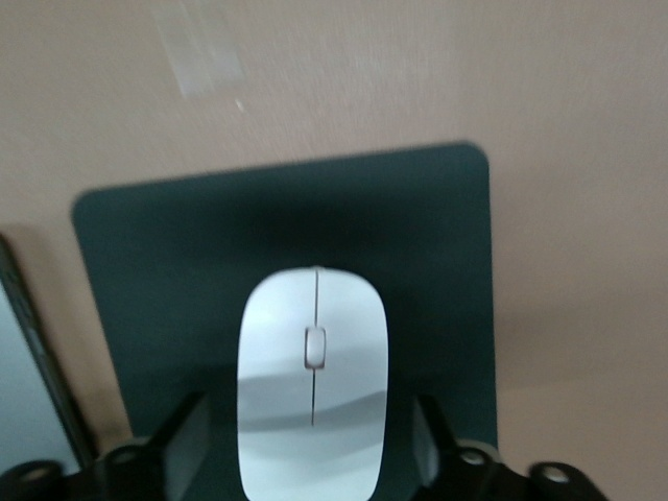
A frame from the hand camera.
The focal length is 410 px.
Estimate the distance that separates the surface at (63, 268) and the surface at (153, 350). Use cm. 4.8 centimeters
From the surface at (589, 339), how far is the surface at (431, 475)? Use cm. 11.0 centimeters
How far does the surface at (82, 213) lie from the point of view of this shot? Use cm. 15.4 centimeters
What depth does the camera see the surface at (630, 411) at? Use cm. 19.0 centimeters
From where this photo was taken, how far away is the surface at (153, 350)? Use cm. 16.7 centimeters
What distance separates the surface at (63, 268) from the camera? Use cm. 15.8 centimeters
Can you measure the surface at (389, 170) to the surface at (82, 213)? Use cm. 11.9 centimeters
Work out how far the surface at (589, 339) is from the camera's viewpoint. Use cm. 18.0 centimeters
